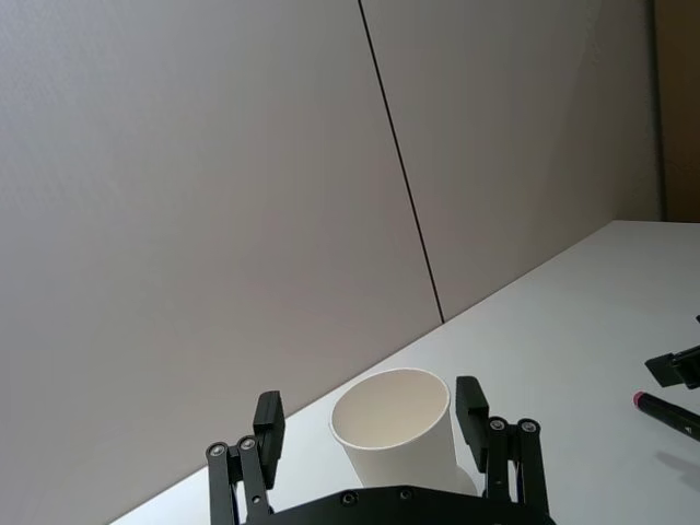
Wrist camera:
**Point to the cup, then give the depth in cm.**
(x=394, y=430), 35 centimetres

